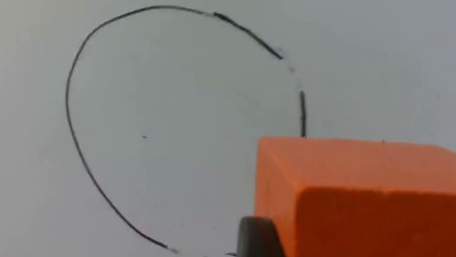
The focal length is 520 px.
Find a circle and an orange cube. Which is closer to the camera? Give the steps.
Circle: at (182, 127), depth ≈ 29.4 cm
Orange cube: at (370, 221), depth ≈ 9.0 cm
Comparison: 9.0 < 29.4
Closer to the camera: orange cube
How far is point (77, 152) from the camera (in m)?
0.299
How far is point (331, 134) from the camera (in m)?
0.289
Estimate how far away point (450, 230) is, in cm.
9.0
